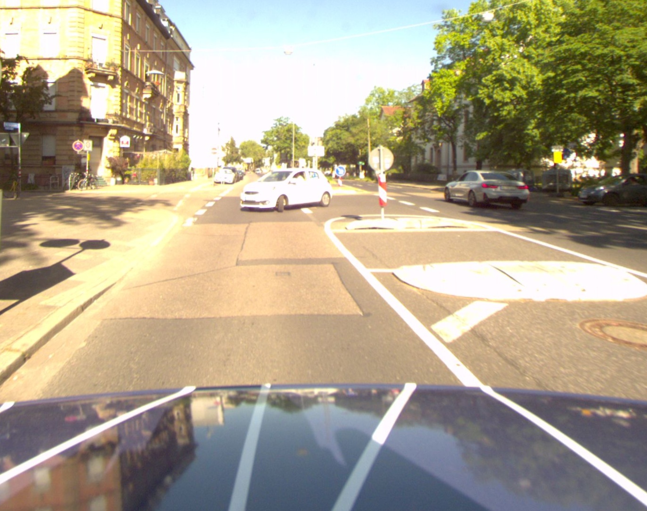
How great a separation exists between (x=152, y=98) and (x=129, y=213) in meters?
27.6

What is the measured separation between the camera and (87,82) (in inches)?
1040

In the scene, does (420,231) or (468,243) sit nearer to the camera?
(468,243)

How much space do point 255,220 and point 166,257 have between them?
17.0 feet

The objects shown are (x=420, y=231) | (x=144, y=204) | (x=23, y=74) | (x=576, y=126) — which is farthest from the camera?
(x=576, y=126)

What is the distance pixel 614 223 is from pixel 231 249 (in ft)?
41.0

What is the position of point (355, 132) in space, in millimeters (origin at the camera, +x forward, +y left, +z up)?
(67477, -4662, 19594)

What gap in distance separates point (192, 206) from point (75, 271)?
10.7 meters

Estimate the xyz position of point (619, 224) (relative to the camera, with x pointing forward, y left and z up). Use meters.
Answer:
(14.37, -8.76, 1.08)

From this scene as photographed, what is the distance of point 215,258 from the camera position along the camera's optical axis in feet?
26.1

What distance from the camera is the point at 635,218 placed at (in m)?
16.5

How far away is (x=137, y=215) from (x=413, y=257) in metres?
9.25

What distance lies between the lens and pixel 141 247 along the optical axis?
8.64 metres

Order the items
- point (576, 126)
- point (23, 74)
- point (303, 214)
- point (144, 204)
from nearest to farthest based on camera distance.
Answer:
point (303, 214) → point (144, 204) → point (23, 74) → point (576, 126)

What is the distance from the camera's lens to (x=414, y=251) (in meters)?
8.97

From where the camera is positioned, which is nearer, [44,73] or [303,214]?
[303,214]

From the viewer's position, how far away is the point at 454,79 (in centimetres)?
4001

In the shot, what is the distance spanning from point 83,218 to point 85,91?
20.5 m

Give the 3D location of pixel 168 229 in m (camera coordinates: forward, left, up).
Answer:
(11.16, 4.24, 0.67)

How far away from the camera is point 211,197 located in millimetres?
21565

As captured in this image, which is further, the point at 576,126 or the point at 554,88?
the point at 576,126

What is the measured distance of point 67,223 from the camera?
1055 centimetres

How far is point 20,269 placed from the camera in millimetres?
6124
